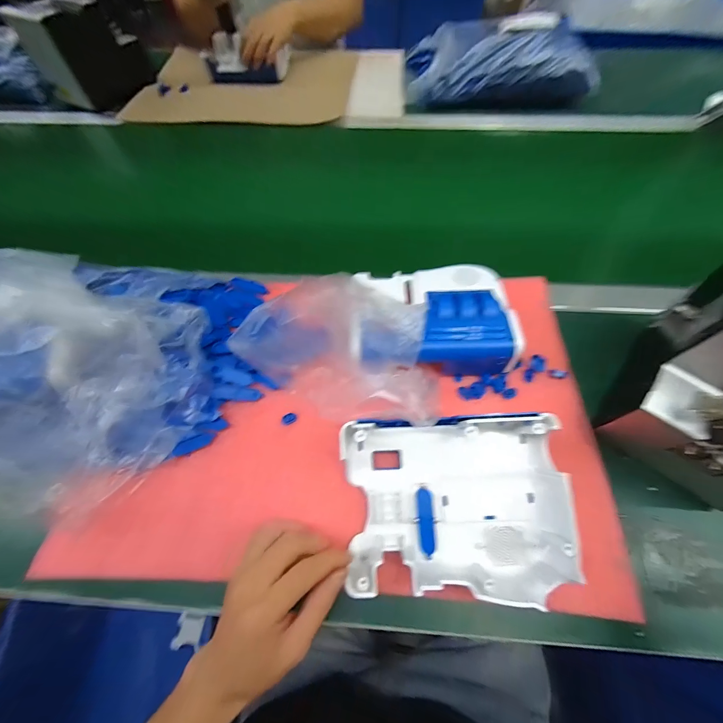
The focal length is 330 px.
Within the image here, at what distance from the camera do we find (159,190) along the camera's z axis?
2.873ft

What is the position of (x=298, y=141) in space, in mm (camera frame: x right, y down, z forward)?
(-171, -596, 883)

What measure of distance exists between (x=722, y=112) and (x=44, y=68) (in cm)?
129.1

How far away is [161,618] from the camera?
34.33 inches

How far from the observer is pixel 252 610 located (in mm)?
212

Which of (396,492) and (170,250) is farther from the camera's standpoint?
(170,250)

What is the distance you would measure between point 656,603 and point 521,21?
959 millimetres

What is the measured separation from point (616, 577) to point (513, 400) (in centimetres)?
17.2

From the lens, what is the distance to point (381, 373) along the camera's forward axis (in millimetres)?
332

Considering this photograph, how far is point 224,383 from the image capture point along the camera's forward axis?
361 millimetres

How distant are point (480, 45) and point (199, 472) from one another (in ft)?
2.995

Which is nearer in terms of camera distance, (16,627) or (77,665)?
(16,627)

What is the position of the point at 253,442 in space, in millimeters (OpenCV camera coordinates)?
(-118, 89, 356)

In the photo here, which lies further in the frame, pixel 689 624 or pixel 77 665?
pixel 77 665

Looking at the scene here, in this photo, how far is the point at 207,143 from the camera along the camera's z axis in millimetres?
810

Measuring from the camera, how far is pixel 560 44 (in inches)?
24.81

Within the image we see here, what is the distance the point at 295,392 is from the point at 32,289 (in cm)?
25.3

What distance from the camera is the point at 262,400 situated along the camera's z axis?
14.39 inches

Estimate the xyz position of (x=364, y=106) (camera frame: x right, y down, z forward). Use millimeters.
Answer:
(6, -552, 705)

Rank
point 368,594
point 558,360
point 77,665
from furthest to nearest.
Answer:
point 77,665, point 558,360, point 368,594

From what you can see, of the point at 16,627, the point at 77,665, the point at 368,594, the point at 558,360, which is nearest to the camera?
the point at 368,594

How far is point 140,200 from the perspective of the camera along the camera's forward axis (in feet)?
2.870

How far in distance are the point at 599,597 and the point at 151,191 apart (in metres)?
1.162
